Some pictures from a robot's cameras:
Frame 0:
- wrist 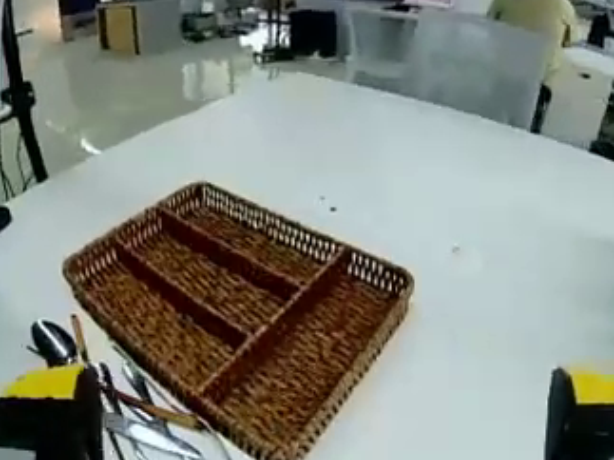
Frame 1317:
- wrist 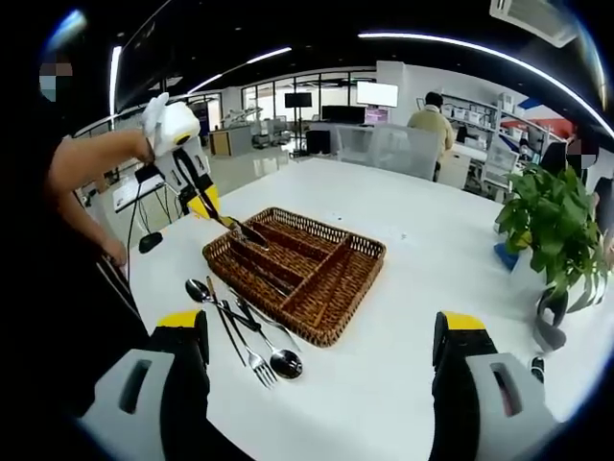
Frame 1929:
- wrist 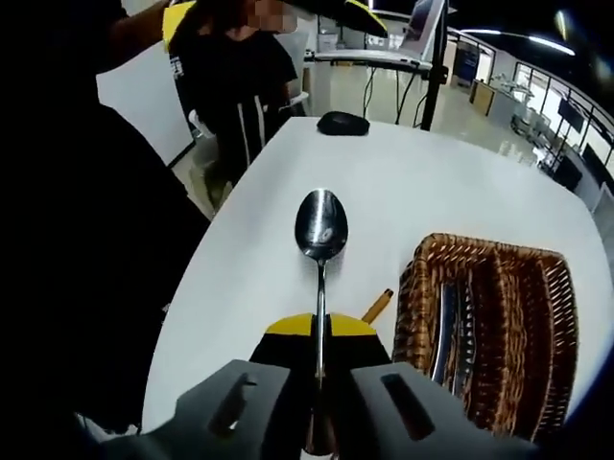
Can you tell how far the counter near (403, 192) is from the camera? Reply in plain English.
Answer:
The counter near (403, 192) appears at a camera distance of 0.252 meters.
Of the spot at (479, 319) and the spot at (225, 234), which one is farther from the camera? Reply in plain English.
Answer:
Depth comparison of the spot at (225, 234) and the spot at (479, 319): the farther is the spot at (225, 234).
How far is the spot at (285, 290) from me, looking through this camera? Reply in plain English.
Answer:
The image puts the spot at (285, 290) at a depth of 0.175 meters.
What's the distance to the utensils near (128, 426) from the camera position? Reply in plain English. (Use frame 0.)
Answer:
Along the camera's viewing axis, the utensils near (128, 426) are 0.330 meters out.
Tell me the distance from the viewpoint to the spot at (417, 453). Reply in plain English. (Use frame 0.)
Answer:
From where the picture was taken, the spot at (417, 453) is about 0.331 meters away.
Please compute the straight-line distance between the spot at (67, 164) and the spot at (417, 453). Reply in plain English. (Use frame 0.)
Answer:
The estimated distance from the spot at (417, 453) to the spot at (67, 164) is 2.815 meters.
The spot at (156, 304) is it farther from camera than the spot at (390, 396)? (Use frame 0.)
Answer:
yes
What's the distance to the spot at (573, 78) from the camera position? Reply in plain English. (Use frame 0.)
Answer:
Looking through the camera, the spot at (573, 78) is about 2.138 meters away.
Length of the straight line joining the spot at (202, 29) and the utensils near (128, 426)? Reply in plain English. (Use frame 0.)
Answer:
The Euclidean distance from the spot at (202, 29) to the utensils near (128, 426) measures 5.935 meters.
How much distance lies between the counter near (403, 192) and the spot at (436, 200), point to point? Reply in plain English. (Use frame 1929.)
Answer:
distance from the counter near (403, 192) to the spot at (436, 200) is roughly 0.048 meters
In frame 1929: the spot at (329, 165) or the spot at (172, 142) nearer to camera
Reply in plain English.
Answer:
In the comparison between the spot at (329, 165) and the spot at (172, 142), the closer to the camera is the spot at (329, 165).
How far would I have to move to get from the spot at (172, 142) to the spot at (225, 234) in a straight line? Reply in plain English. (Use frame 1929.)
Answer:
The estimated distance from the spot at (225, 234) to the spot at (172, 142) is 2.296 meters.
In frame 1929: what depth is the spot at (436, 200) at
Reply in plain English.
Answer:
The depth of the spot at (436, 200) is 0.240 meters.
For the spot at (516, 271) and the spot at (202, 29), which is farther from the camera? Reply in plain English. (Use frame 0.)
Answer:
Of the spot at (516, 271) and the spot at (202, 29), the camera is farther from the spot at (202, 29).
